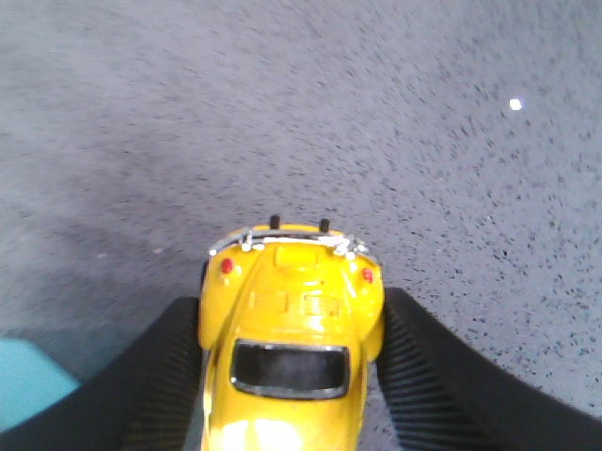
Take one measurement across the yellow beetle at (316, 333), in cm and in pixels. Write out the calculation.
Actual size ≈ 4.3 cm
Endpoints: (198, 333), (382, 333)
Size in pixels = 382 - 198 = 184 px
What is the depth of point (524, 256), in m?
0.256
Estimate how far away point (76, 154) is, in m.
0.342
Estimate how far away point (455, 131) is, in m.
0.280
